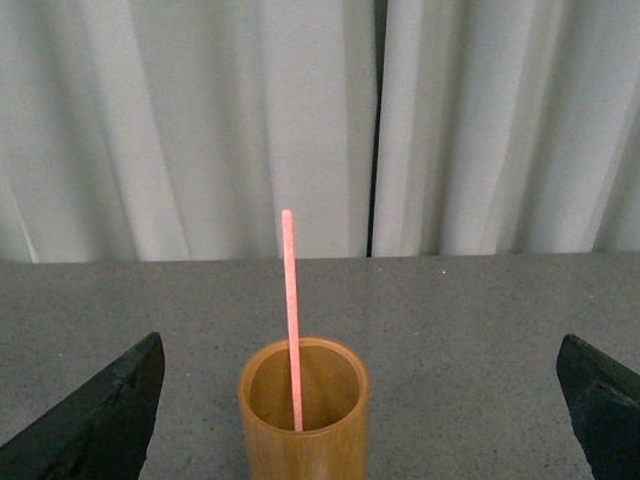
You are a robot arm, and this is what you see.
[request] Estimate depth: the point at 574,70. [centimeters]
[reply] 56.7 cm.
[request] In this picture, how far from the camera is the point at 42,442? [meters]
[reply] 0.068 m.
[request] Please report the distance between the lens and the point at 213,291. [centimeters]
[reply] 59.1 cm.
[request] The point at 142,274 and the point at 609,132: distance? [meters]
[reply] 0.609 m.
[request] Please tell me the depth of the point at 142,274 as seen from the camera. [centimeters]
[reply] 62.5 cm.
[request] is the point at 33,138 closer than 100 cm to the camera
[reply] Yes.
